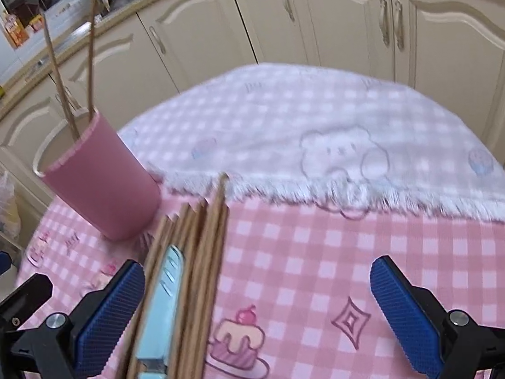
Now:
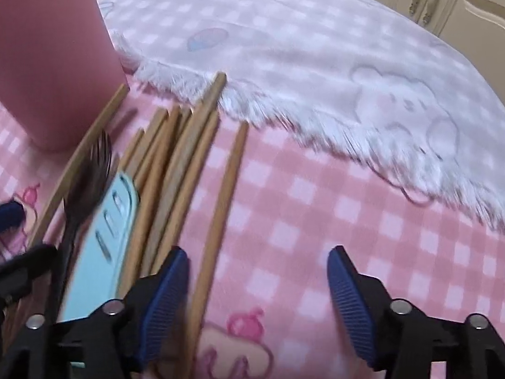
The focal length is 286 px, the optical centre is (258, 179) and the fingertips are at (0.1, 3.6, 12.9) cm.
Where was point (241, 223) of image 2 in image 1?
[238, 258]
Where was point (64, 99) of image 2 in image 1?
[121, 208]
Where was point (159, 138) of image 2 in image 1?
[187, 221]
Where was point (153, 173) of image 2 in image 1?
[187, 241]
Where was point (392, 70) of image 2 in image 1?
[331, 127]
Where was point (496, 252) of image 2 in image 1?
[437, 233]
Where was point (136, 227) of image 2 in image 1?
[184, 274]
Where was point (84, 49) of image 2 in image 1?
[127, 179]
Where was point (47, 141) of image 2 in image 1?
[116, 235]
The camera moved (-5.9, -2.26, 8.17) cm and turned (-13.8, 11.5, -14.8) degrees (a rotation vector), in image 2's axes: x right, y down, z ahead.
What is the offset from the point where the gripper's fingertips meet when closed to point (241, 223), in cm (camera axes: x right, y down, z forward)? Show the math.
Match in image 1: (238, 258)
Lens distortion: small
With the camera's turn undone = (238, 258) rotated by (13.8, -11.5, 14.8) degrees = (170, 174)
Shift in x = 170 - 241 = -71 px
Pixels from centre = 170 - 258 = -88 px
Depth = (focal length × move right - pixels from centre × move ahead) / shift = (286 × (-5.9) - (-88) × 8.17) / (-71) = (-1687.4 - (-718.96)) / (-71) = -968.44 / (-71) = 13.6 cm
Right of the camera = (x - centre x) × depth / focal length = (241 - 258) × 13.6 / 286 = -0.8 cm
Down from the camera = (y - centre y) × depth / focal length = (223 - 179) × 13.6 / 286 = 2.1 cm
Offset = (right, down, depth) - fingertips = (-0.8, 2.1, 13.6) - (0.1, 3.6, 12.9) = (-0.9, -1.5, 0.7) cm
Between the fingers? maybe
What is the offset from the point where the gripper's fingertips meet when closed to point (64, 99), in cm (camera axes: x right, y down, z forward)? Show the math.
Match in image 1: (121, 208)
Lens distortion: too large to triangulate
Estimated depth ≈ 12.0 cm
Right of the camera ≈ -10.2 cm
Down from the camera ≈ -4.2 cm
Offset = (right, down, depth) - fingertips = (-10.2, -4.2, 12.0) - (0.1, 3.6, 12.9) = (-10.3, -7.8, -0.9) cm
Between the fingers? no
